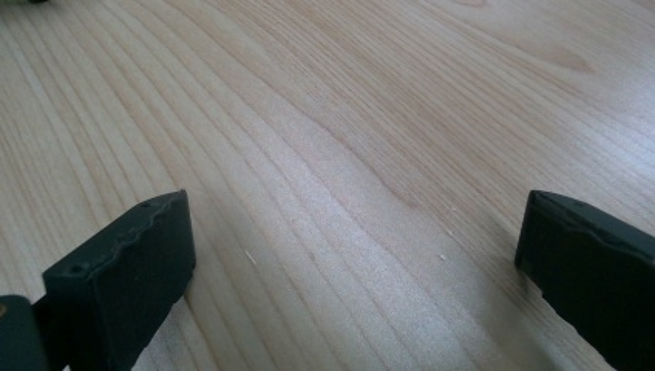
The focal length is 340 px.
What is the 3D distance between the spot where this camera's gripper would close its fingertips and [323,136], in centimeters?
2.5

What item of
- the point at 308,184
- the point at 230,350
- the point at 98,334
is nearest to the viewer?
the point at 98,334

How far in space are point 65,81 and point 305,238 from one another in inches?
4.40

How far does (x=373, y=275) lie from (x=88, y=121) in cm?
11.1

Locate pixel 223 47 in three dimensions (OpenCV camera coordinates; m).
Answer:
(-0.041, -0.055, 0.134)

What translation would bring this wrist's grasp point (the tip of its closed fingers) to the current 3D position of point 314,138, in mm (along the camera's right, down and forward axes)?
(-13, -22, 2)

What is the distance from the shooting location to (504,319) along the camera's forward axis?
0.089 metres

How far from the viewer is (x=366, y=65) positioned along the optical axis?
0.129 m

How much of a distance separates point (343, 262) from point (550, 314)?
0.187ft

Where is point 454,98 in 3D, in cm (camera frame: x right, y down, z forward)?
(4.7, -3.2, 12.2)

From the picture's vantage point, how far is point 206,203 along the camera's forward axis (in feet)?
0.342

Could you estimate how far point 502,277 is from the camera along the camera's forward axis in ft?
0.307

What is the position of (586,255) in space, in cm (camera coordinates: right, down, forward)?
(4.9, 1.3, 6.3)

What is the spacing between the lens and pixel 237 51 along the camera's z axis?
0.133 metres

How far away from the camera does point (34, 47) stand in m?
0.135

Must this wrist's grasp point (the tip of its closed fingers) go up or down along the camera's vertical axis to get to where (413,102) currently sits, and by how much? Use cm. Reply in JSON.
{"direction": "up", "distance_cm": 3.6}

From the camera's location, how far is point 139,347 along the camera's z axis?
6.4 cm

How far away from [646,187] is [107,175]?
0.569 ft

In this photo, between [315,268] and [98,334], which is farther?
[315,268]

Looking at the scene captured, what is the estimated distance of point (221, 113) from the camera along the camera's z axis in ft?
0.392

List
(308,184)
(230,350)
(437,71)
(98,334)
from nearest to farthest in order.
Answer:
(98,334), (230,350), (308,184), (437,71)

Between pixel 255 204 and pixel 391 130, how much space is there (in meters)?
0.052

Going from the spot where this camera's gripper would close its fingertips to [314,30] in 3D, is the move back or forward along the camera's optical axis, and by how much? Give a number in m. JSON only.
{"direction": "forward", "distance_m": 0.026}

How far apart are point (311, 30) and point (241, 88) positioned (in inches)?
1.59

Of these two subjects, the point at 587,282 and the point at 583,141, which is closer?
the point at 587,282

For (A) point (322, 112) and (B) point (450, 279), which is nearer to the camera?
(B) point (450, 279)

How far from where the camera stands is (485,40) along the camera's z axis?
13.6 cm
